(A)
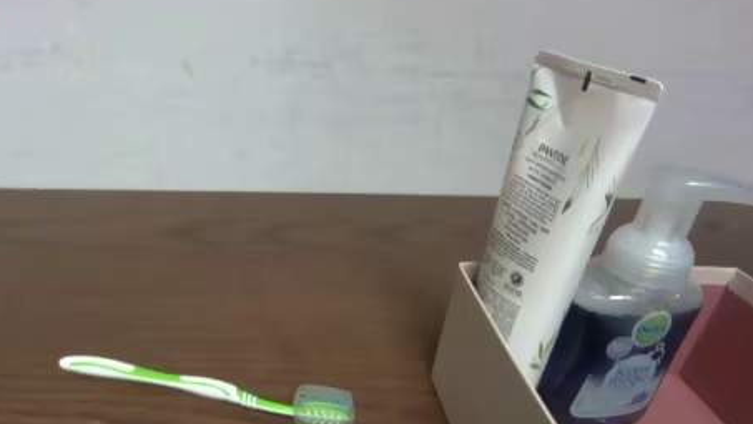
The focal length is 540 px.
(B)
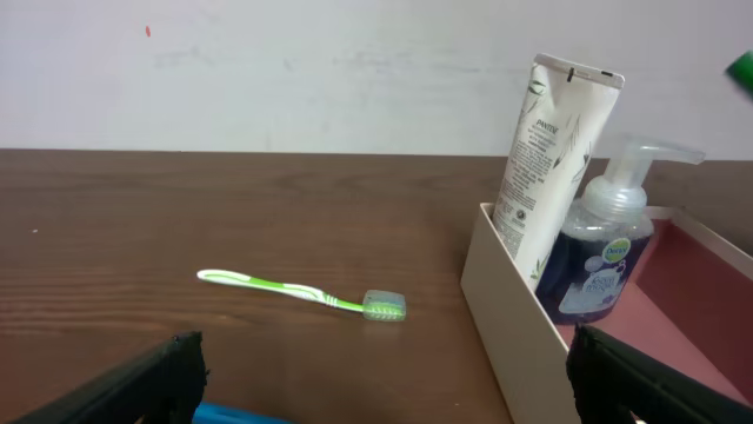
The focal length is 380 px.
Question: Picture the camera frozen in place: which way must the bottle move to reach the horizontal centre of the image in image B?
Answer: left

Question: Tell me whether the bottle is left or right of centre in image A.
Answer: right

